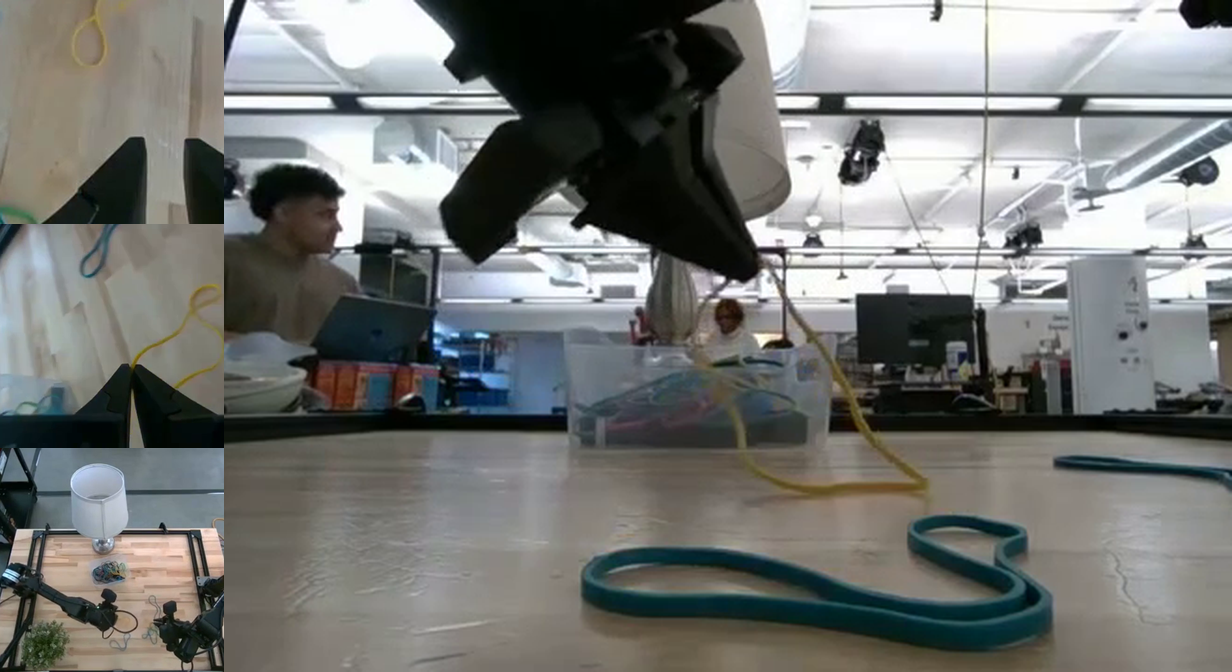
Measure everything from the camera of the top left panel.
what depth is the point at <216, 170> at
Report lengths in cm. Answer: ~8.6 centimeters.
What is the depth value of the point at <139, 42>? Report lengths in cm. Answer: ~31.7 centimeters.
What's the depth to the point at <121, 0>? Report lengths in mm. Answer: ~317 millimeters.
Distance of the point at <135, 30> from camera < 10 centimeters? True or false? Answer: False.
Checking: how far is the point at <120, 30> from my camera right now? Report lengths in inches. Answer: ~12.2 inches.
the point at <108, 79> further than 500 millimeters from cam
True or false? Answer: False.
